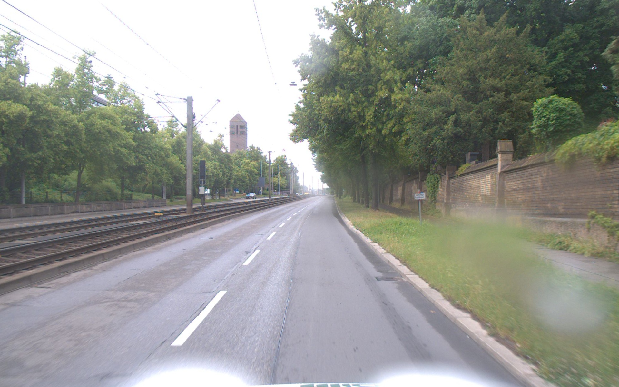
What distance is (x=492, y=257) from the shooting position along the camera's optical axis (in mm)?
9575

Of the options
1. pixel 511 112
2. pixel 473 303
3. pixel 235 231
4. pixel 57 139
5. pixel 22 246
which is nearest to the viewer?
pixel 473 303

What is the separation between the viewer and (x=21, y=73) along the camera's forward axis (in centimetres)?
3519

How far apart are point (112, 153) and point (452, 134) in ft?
95.0

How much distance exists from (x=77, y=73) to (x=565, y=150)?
42.5 meters

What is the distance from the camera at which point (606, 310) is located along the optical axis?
5.15m

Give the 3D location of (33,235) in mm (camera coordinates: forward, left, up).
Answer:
(17472, 9439, -1432)

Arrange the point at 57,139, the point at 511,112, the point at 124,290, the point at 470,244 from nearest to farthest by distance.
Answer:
the point at 124,290
the point at 470,244
the point at 511,112
the point at 57,139

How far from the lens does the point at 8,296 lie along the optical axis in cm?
753

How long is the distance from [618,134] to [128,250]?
37.9 feet

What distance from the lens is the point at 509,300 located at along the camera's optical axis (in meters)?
6.13

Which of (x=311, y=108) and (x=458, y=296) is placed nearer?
(x=458, y=296)

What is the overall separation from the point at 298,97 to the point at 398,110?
46.1 feet

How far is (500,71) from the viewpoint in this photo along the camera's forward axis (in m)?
26.3

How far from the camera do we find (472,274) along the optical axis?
7.36 meters

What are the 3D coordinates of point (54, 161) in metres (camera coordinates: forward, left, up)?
(44.11, 22.06, 2.32)

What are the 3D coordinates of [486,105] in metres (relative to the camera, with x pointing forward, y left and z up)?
(25.61, -8.47, 3.98)

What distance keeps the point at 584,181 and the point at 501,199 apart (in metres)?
5.94

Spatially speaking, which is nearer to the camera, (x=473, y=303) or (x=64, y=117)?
(x=473, y=303)

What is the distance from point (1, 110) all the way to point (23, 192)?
15.8 metres

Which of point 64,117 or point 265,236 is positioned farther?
point 64,117

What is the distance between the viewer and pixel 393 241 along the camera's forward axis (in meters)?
13.2

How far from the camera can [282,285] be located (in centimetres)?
881
